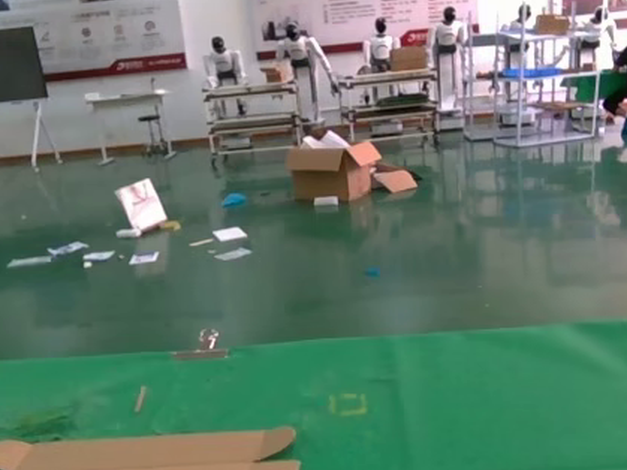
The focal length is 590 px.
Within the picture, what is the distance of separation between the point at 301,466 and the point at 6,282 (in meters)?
3.60

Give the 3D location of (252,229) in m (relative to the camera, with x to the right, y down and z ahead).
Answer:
(-0.440, -0.038, 4.270)

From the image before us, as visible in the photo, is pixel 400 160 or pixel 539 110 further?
pixel 539 110

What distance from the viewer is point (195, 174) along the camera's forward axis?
19.873 feet

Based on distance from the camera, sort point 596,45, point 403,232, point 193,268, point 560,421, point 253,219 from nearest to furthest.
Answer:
point 560,421
point 193,268
point 403,232
point 253,219
point 596,45

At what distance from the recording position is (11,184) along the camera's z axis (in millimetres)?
6381

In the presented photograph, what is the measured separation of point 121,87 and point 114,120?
0.42 meters

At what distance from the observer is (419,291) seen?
9.960ft

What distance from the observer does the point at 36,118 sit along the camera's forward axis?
23.691 ft

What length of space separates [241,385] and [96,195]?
528.8cm

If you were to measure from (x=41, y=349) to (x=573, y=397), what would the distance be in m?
2.63

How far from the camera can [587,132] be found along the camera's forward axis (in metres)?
6.83

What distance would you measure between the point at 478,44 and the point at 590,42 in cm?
125.3

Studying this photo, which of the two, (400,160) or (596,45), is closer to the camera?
(400,160)

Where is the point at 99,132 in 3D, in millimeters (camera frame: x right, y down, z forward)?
(-2651, -1273, 7375)

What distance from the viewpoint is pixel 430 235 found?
3.87 m

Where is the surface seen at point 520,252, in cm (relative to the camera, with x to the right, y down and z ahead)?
(123.8, 10.3, 347.0)

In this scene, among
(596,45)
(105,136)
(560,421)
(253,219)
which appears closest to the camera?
(560,421)

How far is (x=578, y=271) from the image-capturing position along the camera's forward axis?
3.11 meters

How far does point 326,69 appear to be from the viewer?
7126 mm

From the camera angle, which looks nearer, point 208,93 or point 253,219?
point 253,219

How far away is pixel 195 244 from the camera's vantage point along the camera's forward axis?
404.7 cm

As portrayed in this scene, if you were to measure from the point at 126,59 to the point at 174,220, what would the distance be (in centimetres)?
338.1
